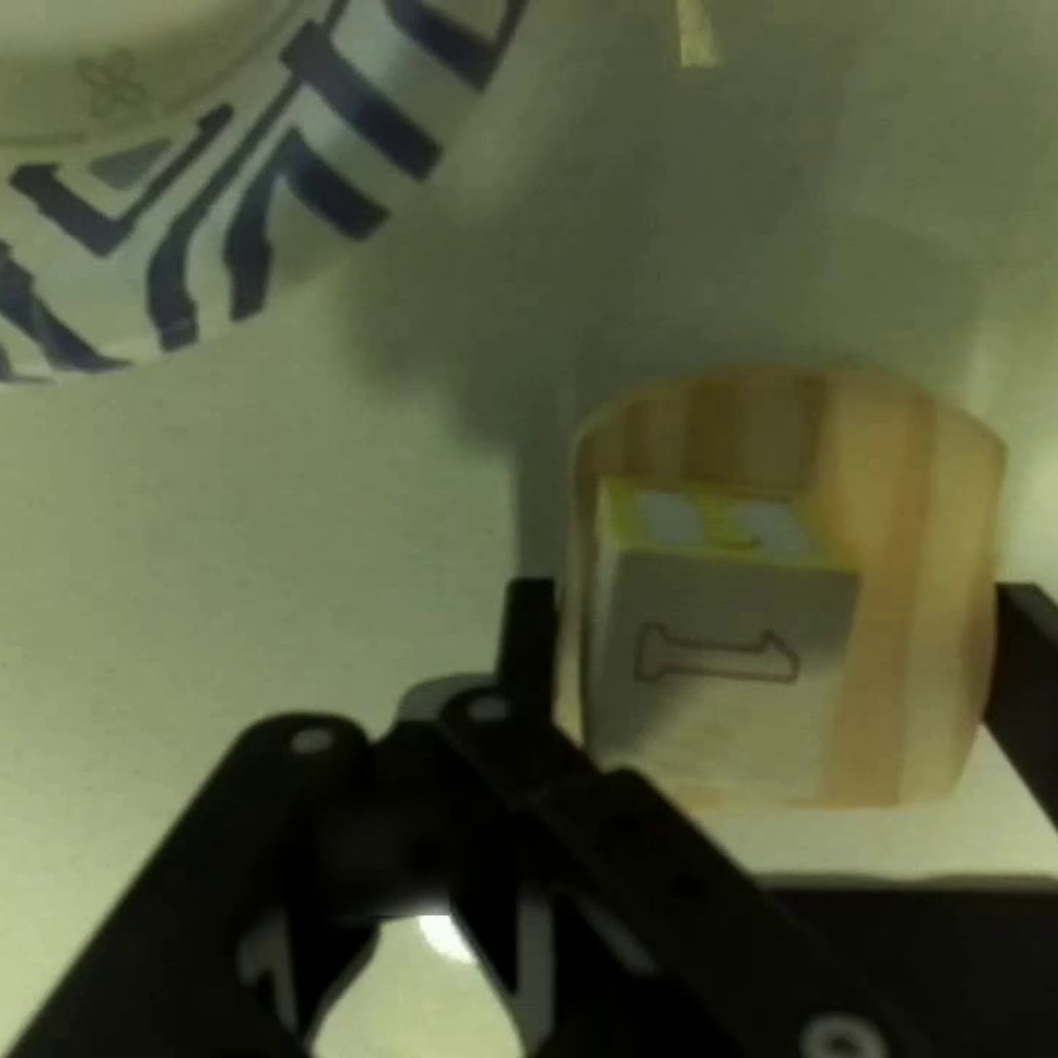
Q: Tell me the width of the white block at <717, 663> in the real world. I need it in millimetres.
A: 31 millimetres.
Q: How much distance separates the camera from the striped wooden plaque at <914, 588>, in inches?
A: 6.2 inches.
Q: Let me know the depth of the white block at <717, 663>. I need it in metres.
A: 0.131 metres.
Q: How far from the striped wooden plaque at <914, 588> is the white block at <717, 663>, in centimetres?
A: 4.2 centimetres.
